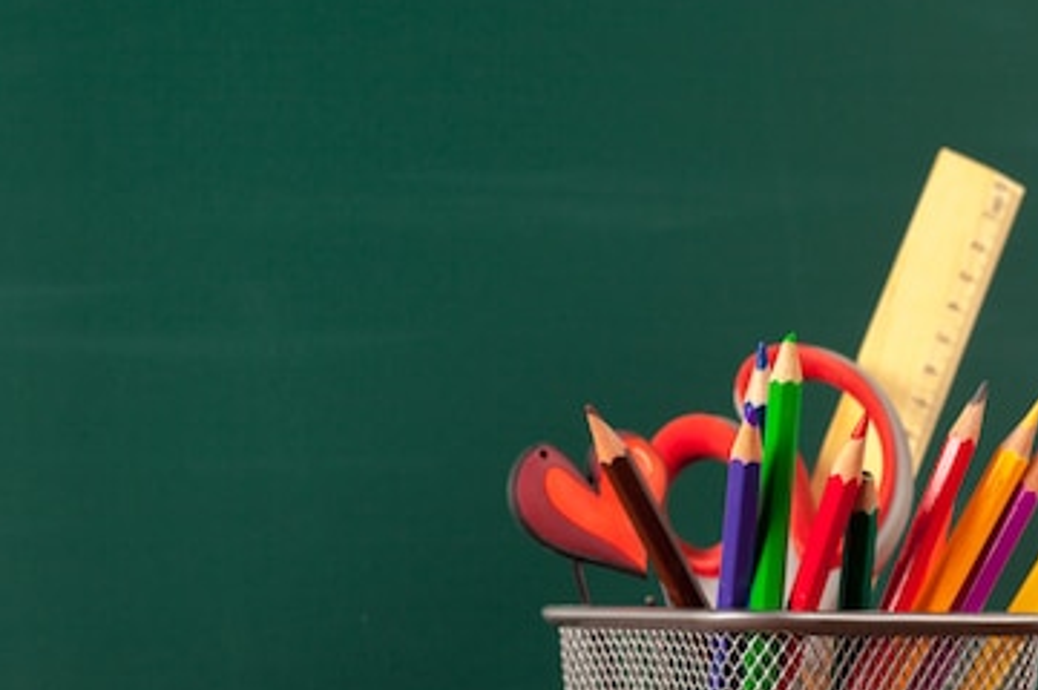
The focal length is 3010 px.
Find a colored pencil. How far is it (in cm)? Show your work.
Position in the image: (777, 478)
Endpoints: (766, 610), (789, 334)
Span in pixels = sqrt((789 - 766)^2 + (610 - 334)^2) = 277 px
True span ≈ 5.8 cm
Distance from the camera = focal length * true span / span in pixels = 3010 * 5.8 / 277 = 63.0 cm
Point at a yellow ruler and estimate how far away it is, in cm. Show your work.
Position in the image: (930, 303)
Endpoints: (820, 490), (981, 165)
Span in pixels = sqrt((981 - 820)^2 + (490 - 165)^2) = 363 px
True span ≈ 8.3 cm
Distance from the camera = focal length * true span / span in pixels = 3010 * 8.3 / 363 = 68.8 cm
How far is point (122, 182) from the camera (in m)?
0.811
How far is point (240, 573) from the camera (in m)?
0.810
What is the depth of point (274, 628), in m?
0.810
